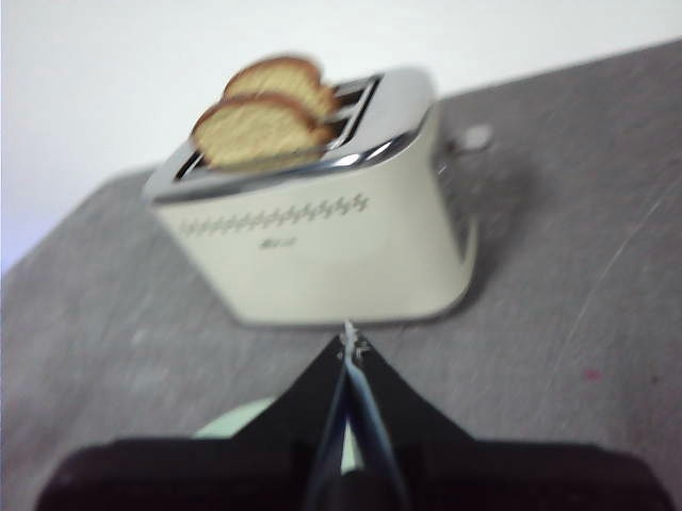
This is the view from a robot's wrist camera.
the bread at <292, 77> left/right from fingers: left by 5cm
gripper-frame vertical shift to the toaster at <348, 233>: down by 4cm
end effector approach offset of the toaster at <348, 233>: 22cm
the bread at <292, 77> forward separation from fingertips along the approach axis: 30cm
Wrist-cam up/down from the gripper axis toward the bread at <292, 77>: up
